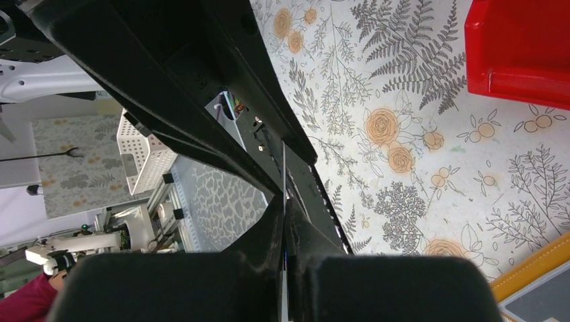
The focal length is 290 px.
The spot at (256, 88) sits 14 cm from the camera.
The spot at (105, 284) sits 3 cm from the camera.
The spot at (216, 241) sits 65 cm from the camera.
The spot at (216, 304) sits 3 cm from the camera.
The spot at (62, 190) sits 188 cm from the camera.
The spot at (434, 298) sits 3 cm from the camera.
